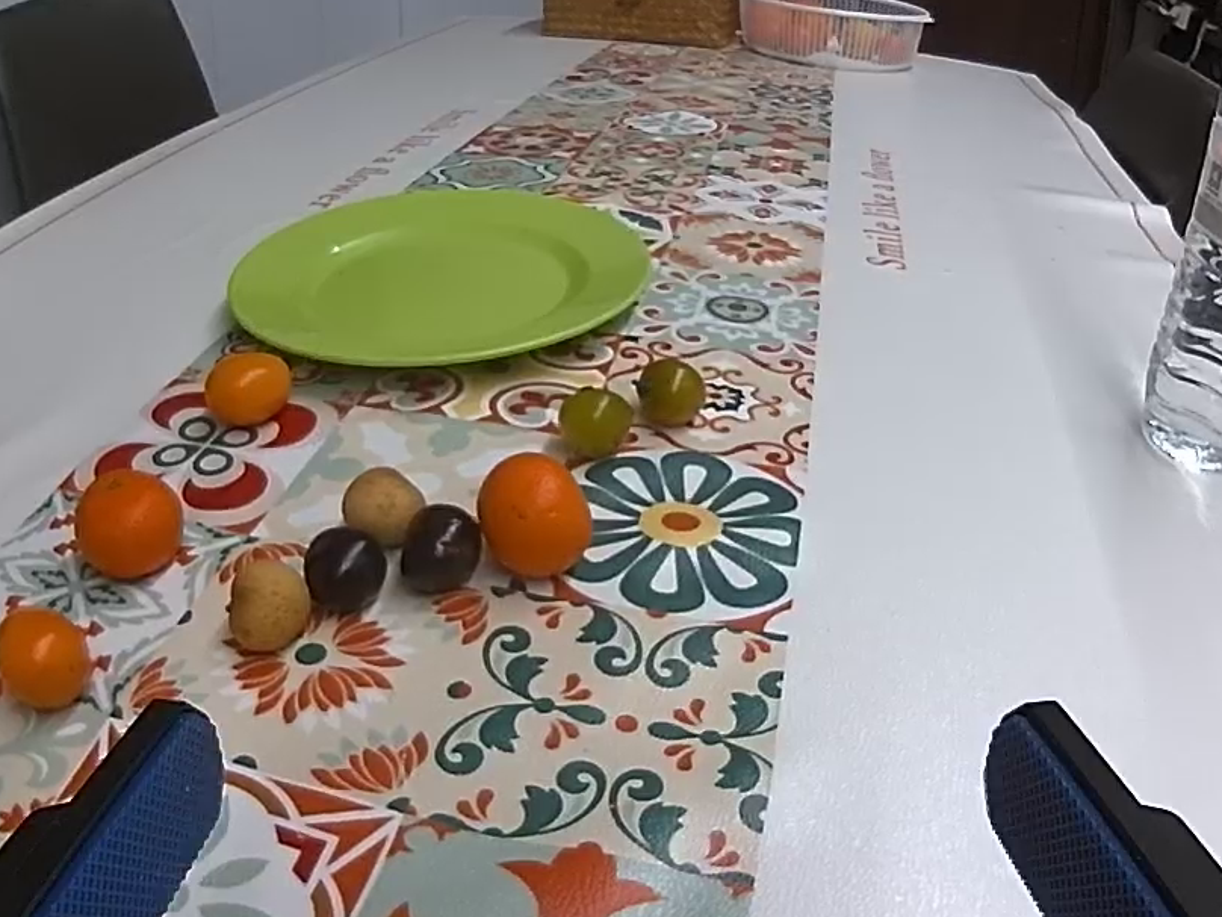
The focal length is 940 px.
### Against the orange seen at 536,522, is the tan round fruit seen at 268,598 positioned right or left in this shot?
left

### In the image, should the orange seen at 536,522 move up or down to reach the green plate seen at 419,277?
up

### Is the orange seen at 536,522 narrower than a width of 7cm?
yes

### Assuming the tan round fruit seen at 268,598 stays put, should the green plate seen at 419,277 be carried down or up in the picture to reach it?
down

